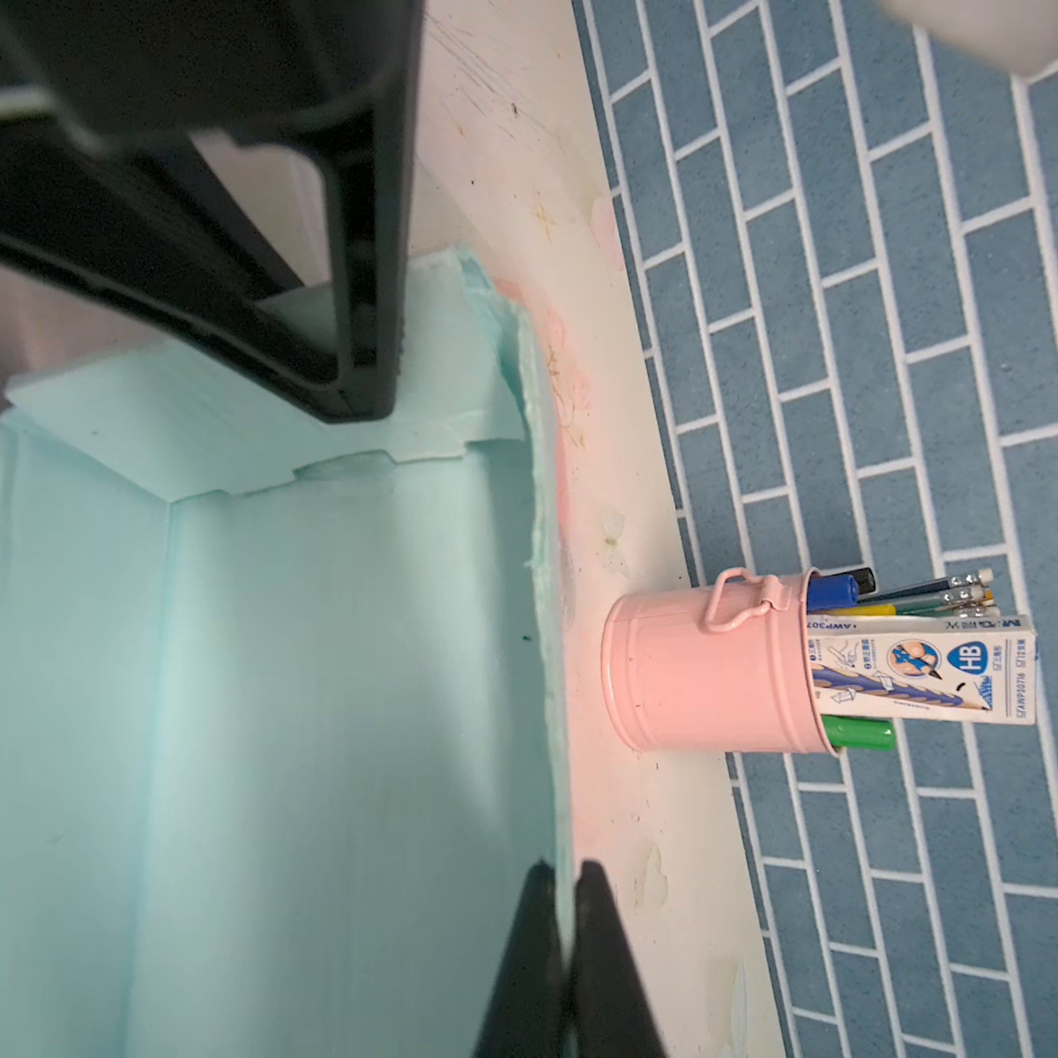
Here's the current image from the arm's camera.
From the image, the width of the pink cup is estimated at 11.2 centimetres.
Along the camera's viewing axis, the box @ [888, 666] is 31.2 centimetres out.
